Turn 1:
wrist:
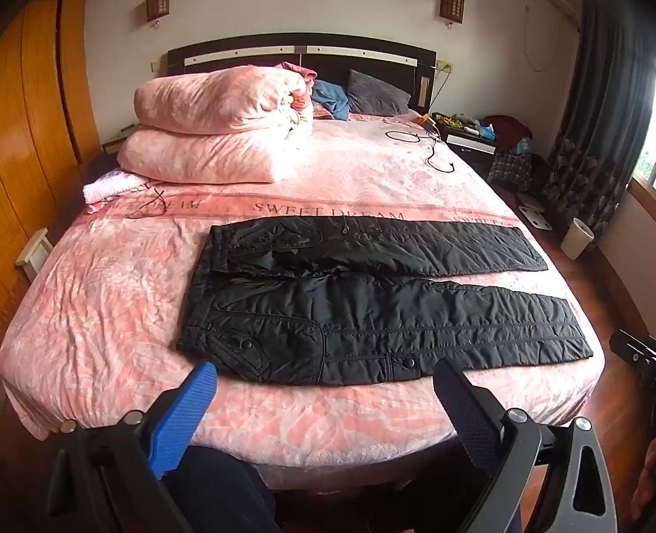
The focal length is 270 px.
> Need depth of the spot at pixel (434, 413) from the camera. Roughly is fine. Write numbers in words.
thirty-five centimetres
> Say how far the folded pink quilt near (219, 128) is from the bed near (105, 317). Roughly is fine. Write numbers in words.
sixty-two centimetres
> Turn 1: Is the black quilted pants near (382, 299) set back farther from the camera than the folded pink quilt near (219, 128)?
nope
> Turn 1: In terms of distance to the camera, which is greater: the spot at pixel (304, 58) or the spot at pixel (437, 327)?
the spot at pixel (304, 58)
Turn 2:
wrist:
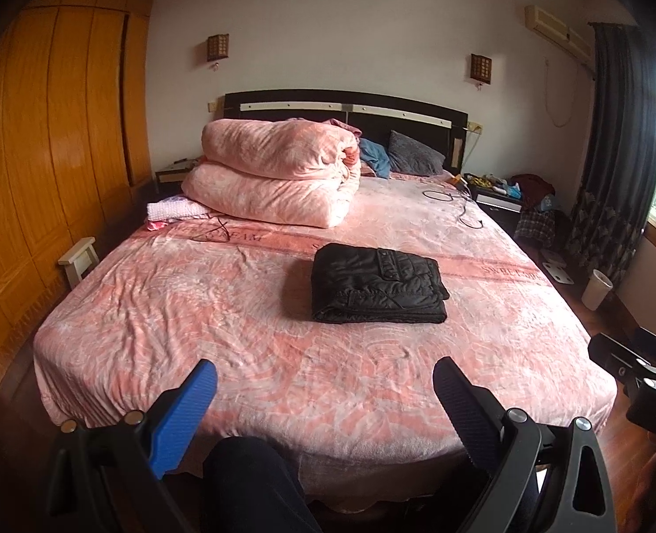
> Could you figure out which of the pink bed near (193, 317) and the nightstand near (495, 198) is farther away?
the nightstand
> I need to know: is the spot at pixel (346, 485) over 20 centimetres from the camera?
yep
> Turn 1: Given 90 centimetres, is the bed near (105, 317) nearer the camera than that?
yep
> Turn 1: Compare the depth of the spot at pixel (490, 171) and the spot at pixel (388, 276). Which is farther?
the spot at pixel (490, 171)
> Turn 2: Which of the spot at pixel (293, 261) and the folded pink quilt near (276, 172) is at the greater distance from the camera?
the folded pink quilt near (276, 172)
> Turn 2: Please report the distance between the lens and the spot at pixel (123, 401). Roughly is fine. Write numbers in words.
thirty-six centimetres
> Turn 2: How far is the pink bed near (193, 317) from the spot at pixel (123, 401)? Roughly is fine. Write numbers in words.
twenty-six centimetres
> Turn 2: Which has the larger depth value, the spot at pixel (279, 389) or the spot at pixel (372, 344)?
the spot at pixel (372, 344)
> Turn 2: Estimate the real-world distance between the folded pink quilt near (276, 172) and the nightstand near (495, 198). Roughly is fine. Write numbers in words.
one hundred seventy-two centimetres
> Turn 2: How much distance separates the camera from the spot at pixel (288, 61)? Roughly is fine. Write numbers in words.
one hundred sixty-four centimetres
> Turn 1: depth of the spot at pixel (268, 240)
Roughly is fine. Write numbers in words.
fifty-nine centimetres
